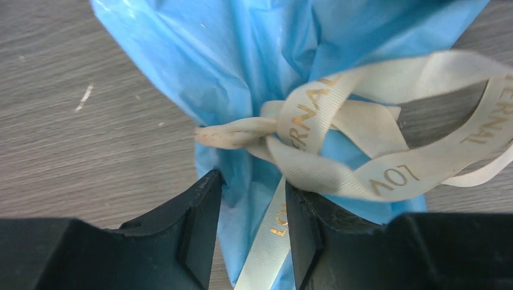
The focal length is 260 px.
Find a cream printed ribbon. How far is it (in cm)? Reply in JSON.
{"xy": [403, 171], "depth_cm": 13.4}
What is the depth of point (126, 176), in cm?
19.0
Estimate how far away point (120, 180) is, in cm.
19.1
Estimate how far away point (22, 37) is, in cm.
18.6
